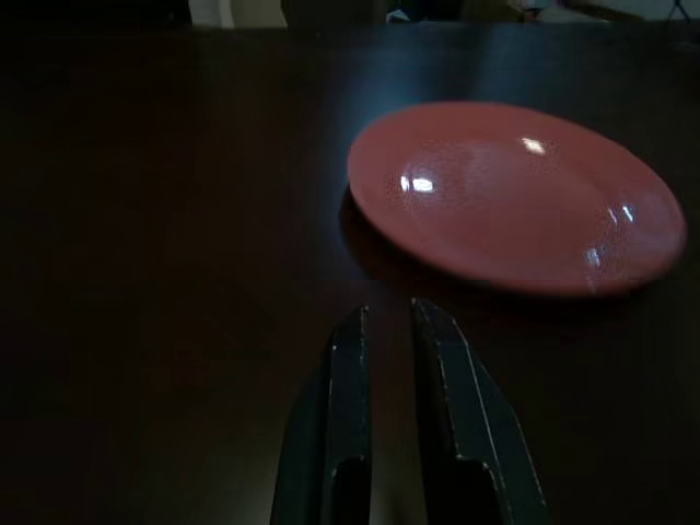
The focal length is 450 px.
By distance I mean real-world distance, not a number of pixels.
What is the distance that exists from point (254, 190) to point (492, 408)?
241 mm

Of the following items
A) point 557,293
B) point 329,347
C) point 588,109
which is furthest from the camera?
point 588,109

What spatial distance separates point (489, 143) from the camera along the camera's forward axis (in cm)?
33.1

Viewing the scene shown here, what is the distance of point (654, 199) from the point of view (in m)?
0.277

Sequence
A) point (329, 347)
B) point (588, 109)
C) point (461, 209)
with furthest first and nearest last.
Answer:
point (588, 109)
point (461, 209)
point (329, 347)

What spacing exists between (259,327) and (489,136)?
22.9 centimetres

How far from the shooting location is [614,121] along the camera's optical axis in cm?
40.1

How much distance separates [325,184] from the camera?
0.976 ft

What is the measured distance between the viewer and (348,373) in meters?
0.079

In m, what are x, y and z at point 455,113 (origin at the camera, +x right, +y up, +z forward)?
(0.077, 0.115, 0.346)

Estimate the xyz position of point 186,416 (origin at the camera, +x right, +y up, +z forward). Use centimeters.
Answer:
(-6.7, -6.1, 17.5)

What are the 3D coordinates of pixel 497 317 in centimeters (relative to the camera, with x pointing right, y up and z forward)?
(7.0, -2.8, 22.3)

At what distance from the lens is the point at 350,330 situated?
0.091 meters

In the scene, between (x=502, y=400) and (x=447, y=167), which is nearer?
(x=502, y=400)

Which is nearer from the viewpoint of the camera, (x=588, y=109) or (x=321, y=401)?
(x=321, y=401)

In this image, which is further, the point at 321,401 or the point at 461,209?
the point at 461,209

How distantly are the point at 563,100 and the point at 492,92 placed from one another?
69 millimetres

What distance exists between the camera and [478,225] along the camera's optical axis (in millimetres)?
266

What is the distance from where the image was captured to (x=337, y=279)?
0.236m

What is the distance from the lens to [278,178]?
0.299 meters

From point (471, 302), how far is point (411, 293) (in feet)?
0.101

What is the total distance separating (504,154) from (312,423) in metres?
0.294
